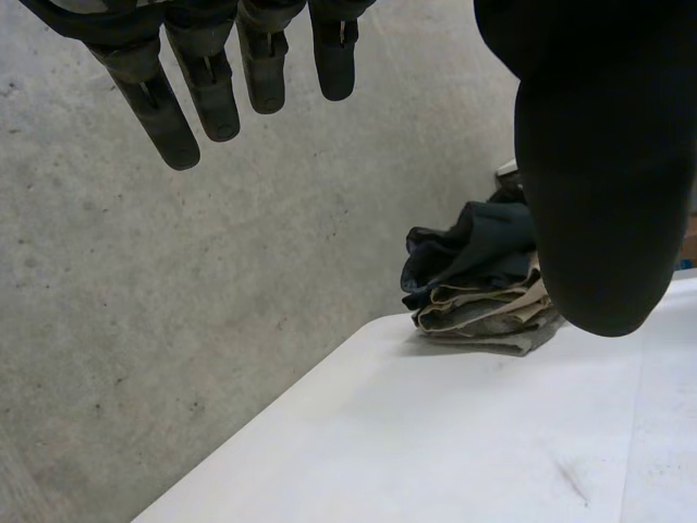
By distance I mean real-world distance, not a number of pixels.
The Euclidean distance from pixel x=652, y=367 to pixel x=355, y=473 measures 0.321 m.
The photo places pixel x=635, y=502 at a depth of 0.297 m.
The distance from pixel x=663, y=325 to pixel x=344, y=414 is 0.404 m.
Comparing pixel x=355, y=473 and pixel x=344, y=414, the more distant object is pixel x=344, y=414.
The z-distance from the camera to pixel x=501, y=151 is 1.778 m.
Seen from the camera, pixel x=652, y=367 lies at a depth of 0.423 m.
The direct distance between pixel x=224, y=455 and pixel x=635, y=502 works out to 0.513 m.
